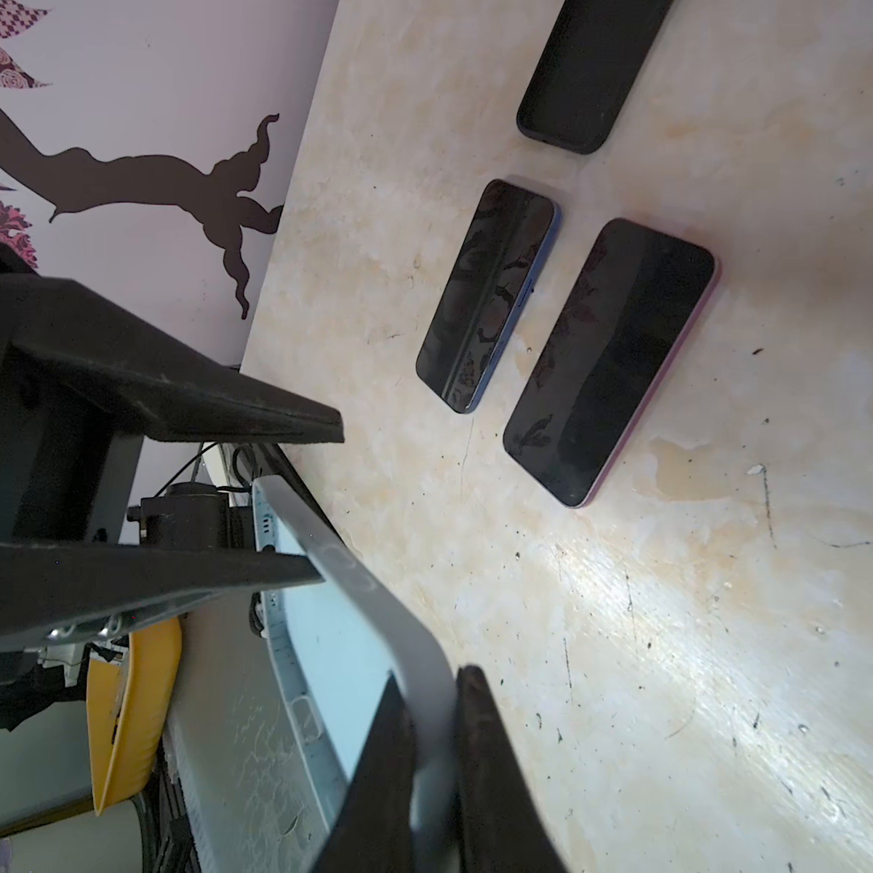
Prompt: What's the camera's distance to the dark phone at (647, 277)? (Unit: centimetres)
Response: 25.8

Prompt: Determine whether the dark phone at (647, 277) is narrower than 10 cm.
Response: yes

